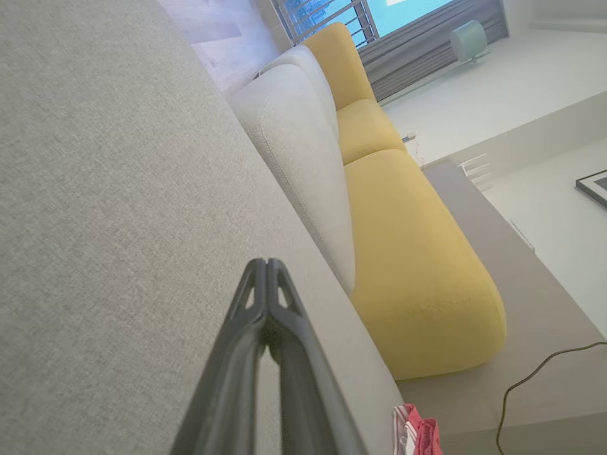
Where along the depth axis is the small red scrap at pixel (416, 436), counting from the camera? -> About 50.7 cm.
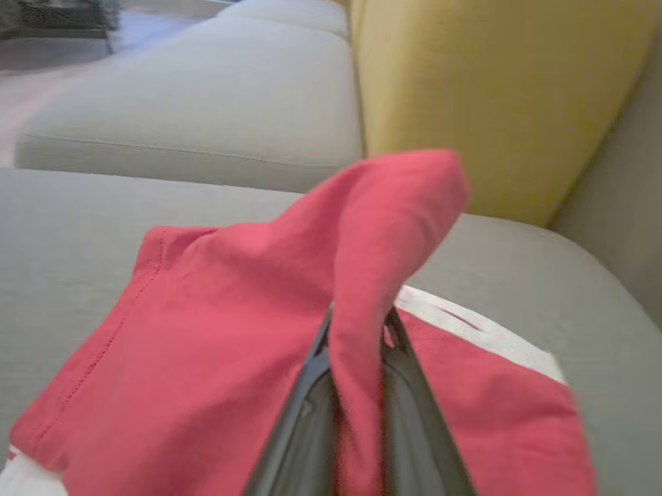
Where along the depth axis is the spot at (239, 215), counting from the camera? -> About 34.6 cm.
